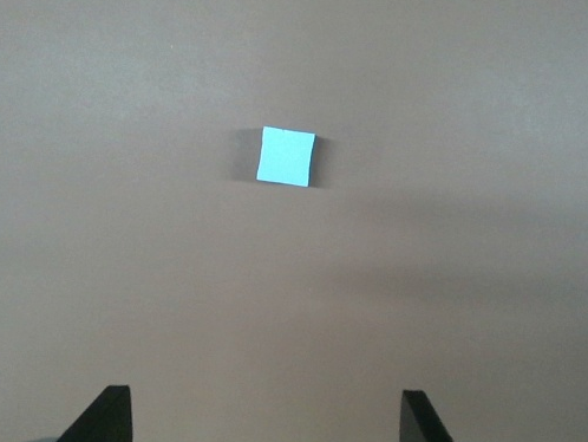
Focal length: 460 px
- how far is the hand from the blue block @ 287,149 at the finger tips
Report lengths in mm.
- 390 mm
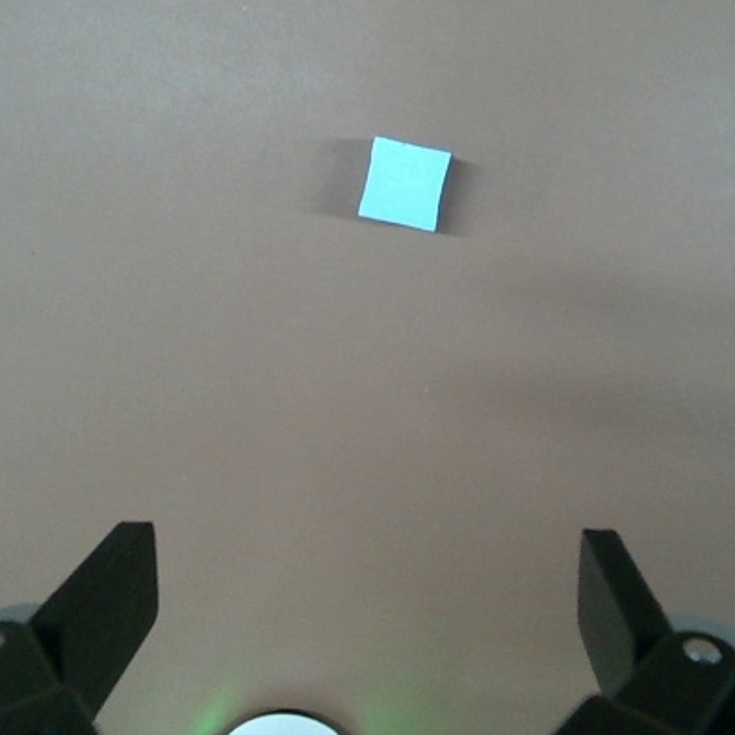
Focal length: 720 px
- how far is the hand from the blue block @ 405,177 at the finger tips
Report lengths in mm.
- 406 mm
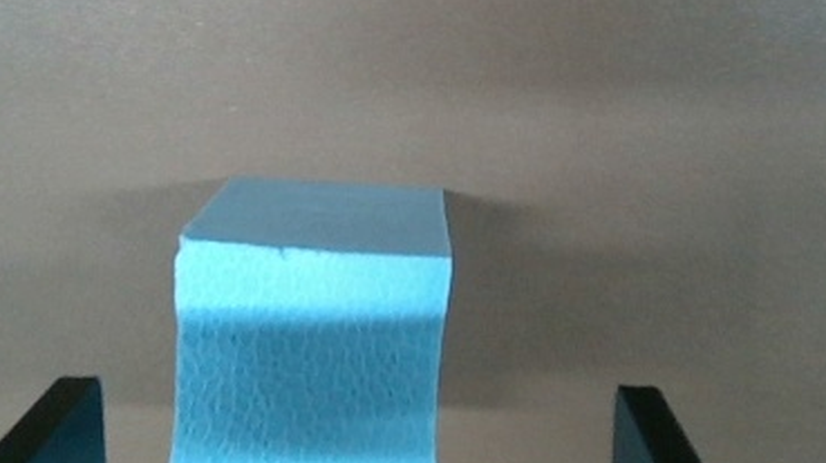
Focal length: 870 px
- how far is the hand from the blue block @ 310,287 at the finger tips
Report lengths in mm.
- 29 mm
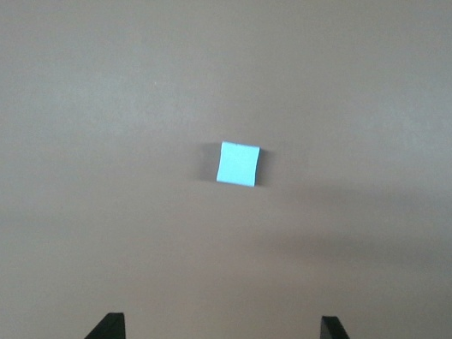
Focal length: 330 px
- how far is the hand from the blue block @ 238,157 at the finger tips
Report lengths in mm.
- 375 mm
